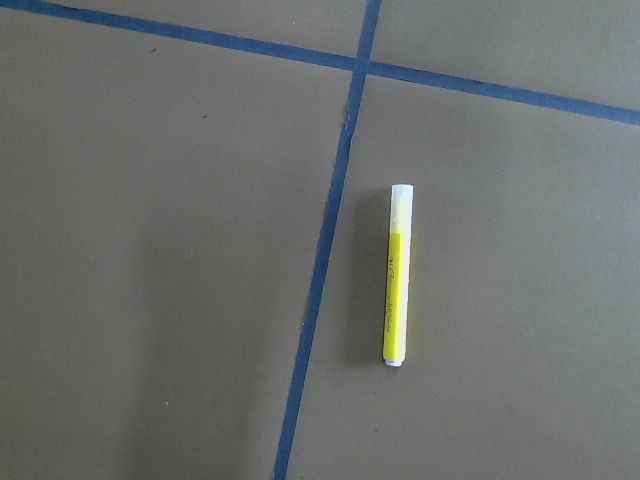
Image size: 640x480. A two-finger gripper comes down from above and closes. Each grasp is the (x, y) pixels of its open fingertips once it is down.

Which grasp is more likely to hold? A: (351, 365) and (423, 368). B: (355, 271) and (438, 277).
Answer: B

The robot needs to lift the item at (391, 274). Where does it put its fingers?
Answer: [[371, 273], [421, 275]]

